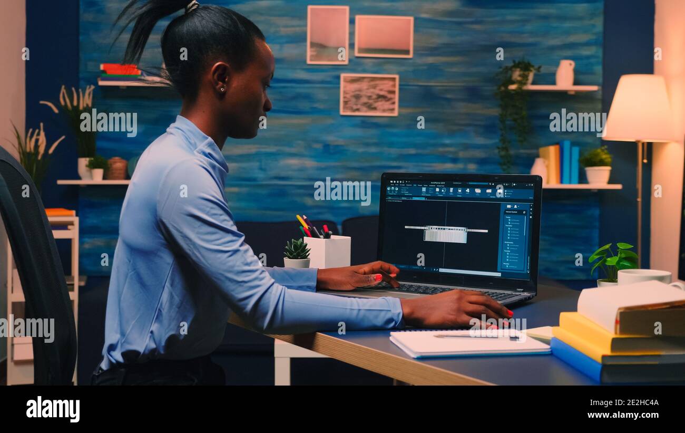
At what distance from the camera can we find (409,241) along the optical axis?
176cm

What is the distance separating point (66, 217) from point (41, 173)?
1.47 feet

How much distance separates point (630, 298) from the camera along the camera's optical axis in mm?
997

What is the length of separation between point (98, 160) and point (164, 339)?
9.13 feet

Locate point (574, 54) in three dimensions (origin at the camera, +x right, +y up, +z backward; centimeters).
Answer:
(142, 99, -405)

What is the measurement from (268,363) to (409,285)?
5.29ft

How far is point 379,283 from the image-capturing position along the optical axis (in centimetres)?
169

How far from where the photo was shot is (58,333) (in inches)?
41.7

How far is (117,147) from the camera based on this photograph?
393 cm

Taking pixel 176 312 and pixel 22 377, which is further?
pixel 22 377

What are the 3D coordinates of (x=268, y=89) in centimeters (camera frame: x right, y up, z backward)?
(-46, 79, -413)

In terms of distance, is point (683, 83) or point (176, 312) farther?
point (683, 83)

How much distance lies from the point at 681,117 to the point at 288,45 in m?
2.27

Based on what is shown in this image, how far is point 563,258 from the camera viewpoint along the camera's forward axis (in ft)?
13.4

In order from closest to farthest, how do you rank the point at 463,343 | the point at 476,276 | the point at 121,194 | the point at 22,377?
the point at 463,343 < the point at 476,276 < the point at 22,377 < the point at 121,194

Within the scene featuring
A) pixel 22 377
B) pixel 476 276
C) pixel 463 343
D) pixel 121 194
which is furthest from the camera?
pixel 121 194

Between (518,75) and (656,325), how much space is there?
10.4ft

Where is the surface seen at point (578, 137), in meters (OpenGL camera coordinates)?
(1.46, 0.48, -4.07)

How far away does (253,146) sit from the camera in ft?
13.2

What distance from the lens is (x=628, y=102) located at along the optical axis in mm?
3580

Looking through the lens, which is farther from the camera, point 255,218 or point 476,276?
point 255,218

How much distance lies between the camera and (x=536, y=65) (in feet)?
13.3
